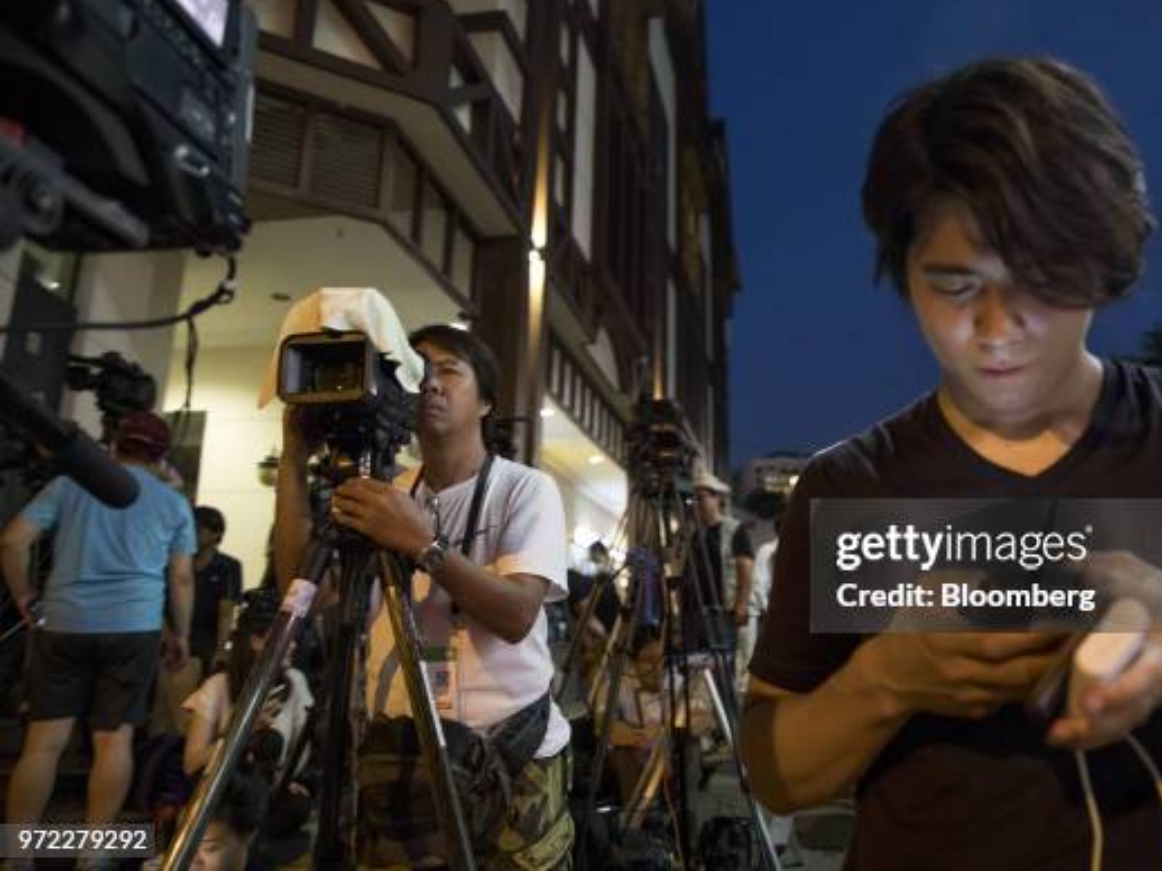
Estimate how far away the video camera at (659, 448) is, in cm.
310.4
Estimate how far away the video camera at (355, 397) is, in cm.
159.1
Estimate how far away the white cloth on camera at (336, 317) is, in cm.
161.9
